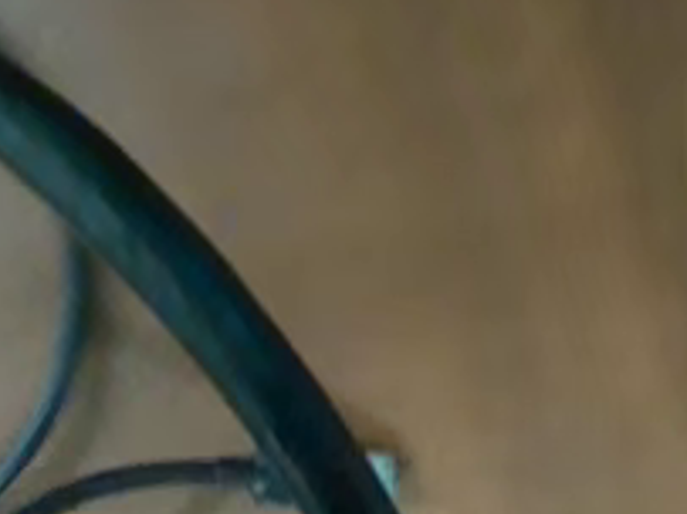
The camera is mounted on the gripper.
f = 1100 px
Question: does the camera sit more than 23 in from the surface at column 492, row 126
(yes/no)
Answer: No

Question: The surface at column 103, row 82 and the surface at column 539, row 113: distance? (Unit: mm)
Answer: 97

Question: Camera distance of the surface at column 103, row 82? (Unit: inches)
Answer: 10.0

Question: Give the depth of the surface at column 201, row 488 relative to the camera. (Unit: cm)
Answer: 26.1

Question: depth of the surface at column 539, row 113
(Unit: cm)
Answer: 24.6

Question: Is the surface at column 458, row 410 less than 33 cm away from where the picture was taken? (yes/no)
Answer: Yes

